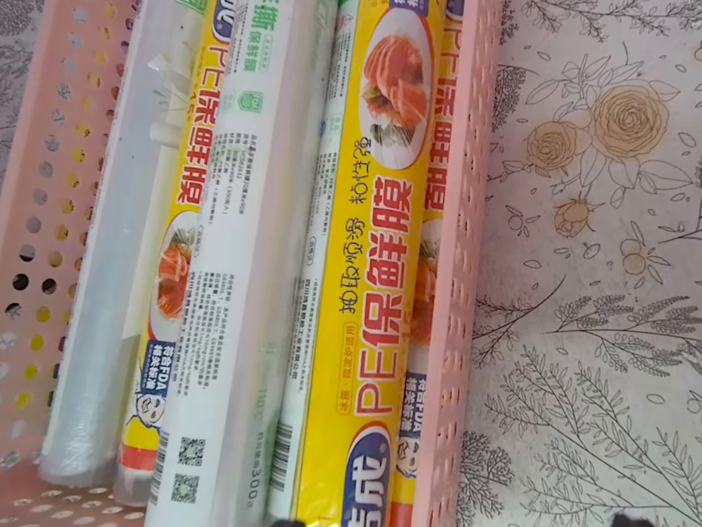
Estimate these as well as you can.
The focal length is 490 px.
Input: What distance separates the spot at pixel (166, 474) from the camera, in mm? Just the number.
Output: 221
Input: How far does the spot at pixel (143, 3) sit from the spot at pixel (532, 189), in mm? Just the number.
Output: 267
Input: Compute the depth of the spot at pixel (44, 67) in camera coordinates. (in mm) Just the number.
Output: 330
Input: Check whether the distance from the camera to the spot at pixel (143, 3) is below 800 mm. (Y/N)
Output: Y
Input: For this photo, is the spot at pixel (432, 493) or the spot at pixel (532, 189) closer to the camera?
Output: spot at pixel (432, 493)
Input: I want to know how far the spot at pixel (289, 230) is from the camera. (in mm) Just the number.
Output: 237
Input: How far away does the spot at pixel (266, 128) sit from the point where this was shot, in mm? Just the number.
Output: 237
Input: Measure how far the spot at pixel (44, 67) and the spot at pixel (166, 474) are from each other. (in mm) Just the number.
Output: 237
